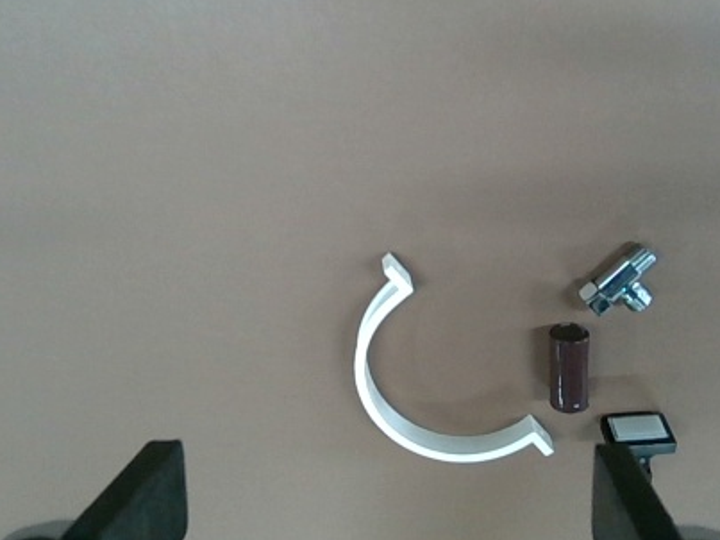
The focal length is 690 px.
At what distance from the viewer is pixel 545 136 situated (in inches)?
18.19

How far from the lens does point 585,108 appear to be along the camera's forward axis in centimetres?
45.3

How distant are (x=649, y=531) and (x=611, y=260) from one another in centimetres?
40.4

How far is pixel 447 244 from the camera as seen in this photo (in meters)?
0.497

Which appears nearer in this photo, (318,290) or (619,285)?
(619,285)

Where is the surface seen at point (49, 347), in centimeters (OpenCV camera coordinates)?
(-23.2, 5.7, 55.1)

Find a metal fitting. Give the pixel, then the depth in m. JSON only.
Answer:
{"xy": [624, 279], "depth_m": 0.476}

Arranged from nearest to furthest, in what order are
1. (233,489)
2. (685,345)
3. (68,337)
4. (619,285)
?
1. (619,285)
2. (685,345)
3. (68,337)
4. (233,489)

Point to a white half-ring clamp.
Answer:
(368, 383)

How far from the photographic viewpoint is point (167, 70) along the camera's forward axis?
46.6 cm

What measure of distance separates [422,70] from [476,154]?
6.8 cm

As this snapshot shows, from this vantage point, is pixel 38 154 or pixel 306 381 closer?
pixel 38 154

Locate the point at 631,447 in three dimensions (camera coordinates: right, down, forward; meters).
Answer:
(0.204, 0.133, 0.511)

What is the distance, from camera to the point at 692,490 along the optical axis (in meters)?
0.561

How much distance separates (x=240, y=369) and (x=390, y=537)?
19.6 cm

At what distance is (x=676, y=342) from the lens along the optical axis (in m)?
0.512

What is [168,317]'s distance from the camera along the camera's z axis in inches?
21.03

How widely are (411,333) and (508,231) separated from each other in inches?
4.19

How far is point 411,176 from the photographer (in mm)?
480

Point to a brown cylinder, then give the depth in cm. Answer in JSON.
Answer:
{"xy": [570, 372], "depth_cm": 49.9}
